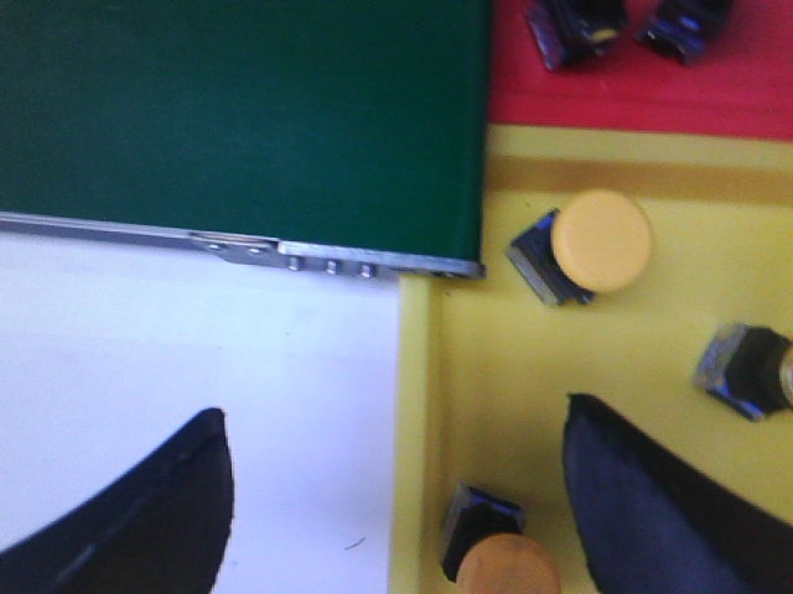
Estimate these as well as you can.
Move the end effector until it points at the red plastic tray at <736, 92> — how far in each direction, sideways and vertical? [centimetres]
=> Right: 17.1 cm, then up: 5.2 cm
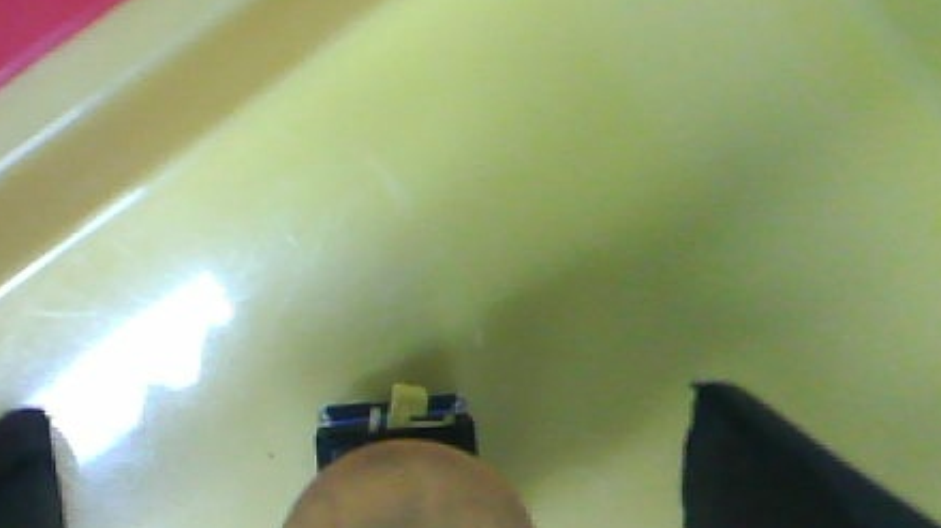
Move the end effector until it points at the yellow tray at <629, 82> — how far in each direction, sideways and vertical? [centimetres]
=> Right: 5.3 cm, then up: 1.3 cm
